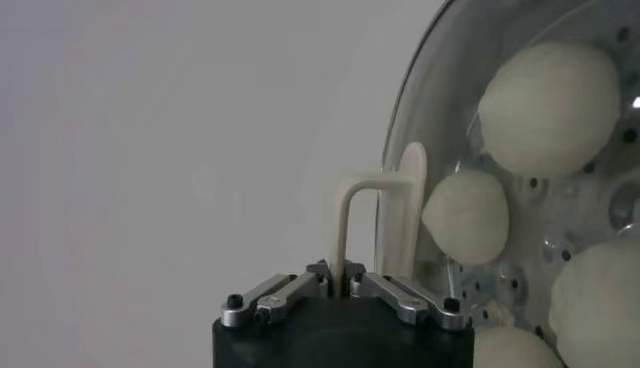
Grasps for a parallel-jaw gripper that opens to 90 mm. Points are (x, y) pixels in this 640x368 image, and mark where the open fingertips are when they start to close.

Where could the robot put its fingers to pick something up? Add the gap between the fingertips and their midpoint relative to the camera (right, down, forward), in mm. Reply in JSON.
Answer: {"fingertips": [[531, 192], [572, 28]], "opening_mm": 88, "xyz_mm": [126, -38, 179]}

